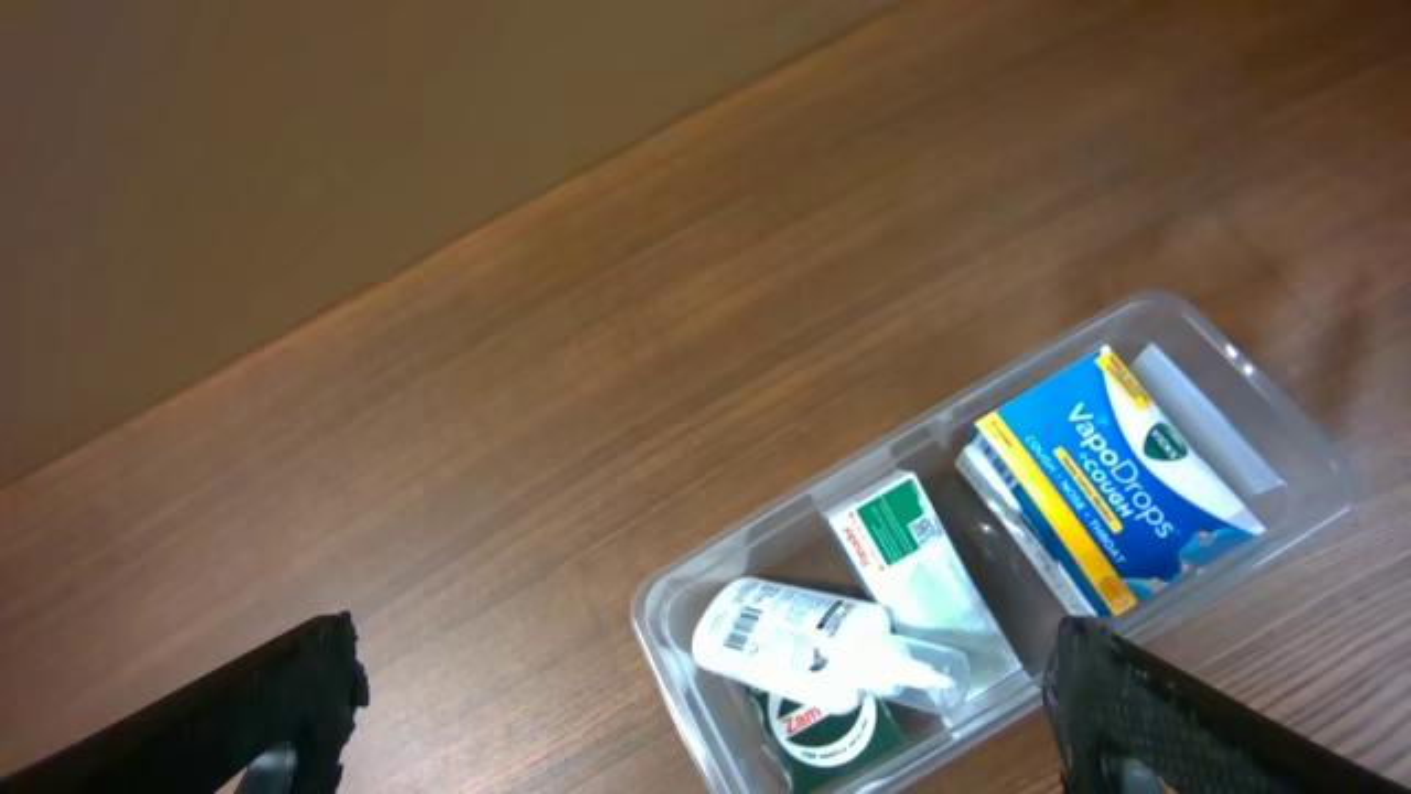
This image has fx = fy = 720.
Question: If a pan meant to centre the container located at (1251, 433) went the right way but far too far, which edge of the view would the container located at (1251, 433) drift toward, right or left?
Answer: Left.

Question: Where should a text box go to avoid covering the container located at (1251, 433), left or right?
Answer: Left.

